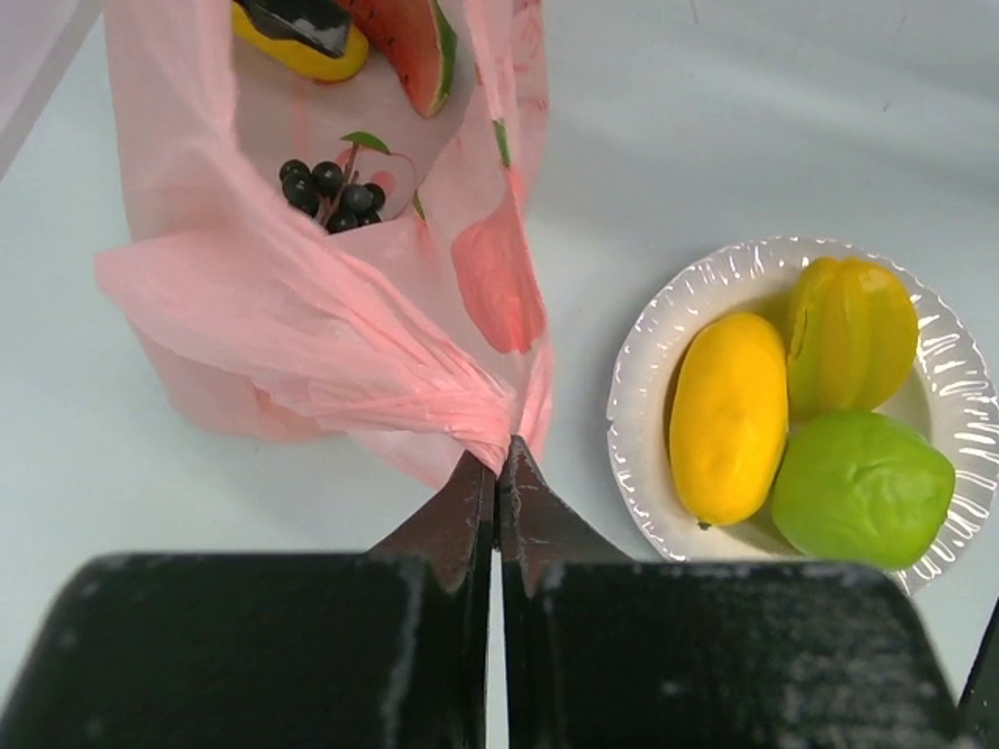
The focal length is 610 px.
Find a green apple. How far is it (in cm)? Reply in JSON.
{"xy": [862, 487], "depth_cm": 26.5}
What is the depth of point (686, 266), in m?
0.371
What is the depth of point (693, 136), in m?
0.385
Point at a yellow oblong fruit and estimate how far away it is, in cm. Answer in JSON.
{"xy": [729, 404], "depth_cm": 29.7}
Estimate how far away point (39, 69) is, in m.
0.429
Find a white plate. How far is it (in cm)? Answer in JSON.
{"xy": [948, 394], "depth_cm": 32.3}
